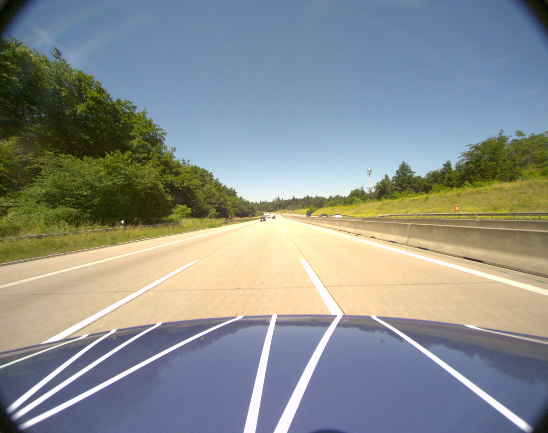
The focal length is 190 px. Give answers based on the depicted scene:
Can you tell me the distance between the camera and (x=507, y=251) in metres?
5.05

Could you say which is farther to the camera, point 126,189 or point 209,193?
point 209,193

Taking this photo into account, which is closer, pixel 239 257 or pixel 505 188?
pixel 239 257

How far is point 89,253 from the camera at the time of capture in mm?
10221

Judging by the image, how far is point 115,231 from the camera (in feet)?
46.9

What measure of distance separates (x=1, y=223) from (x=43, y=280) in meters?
13.8

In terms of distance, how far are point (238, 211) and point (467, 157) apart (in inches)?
3335

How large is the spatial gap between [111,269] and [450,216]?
3814cm

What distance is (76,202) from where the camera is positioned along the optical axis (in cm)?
1420

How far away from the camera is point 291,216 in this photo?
261 ft

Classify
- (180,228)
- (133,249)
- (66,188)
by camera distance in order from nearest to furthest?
(133,249) → (66,188) → (180,228)

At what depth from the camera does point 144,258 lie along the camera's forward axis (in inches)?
327

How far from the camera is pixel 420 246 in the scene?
801cm

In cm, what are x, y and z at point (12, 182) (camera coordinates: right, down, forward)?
(-2308, -315, 1692)

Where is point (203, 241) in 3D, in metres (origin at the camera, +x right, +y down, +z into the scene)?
(-5.18, 1.62, 13.85)

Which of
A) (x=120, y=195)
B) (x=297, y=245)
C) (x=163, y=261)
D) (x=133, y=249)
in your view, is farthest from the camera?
(x=120, y=195)

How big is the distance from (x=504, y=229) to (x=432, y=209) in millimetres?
36857

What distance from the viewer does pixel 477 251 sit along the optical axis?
5.85 metres

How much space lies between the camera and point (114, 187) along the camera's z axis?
16896 millimetres

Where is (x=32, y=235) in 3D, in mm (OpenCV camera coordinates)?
(-13025, 920, 10310)

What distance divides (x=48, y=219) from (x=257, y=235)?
14.1m

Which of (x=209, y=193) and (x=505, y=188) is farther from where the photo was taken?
(x=209, y=193)

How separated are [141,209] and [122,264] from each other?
16.5m
